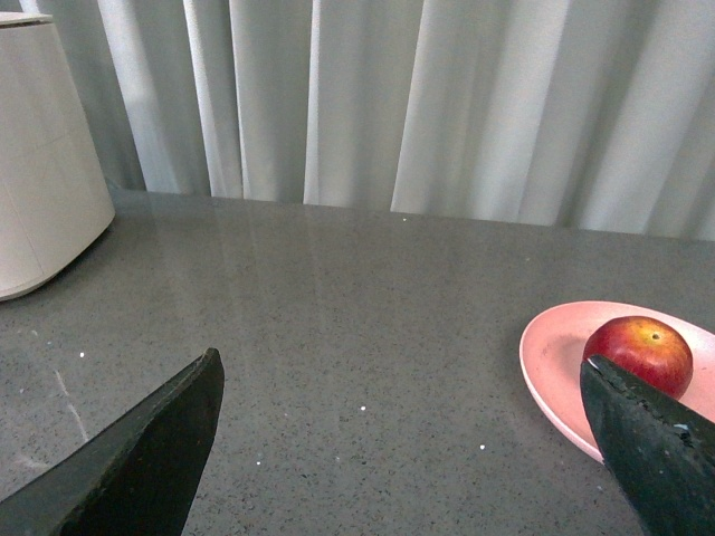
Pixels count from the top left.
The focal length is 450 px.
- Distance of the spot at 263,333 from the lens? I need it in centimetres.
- approximately 48.0 centimetres
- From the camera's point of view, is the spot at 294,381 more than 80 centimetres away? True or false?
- false
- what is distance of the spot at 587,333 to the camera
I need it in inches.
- approximately 18.6 inches
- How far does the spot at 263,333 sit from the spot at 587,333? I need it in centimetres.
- approximately 34.6 centimetres
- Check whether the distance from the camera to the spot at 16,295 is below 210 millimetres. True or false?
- false
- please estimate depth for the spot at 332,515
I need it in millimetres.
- approximately 310 millimetres
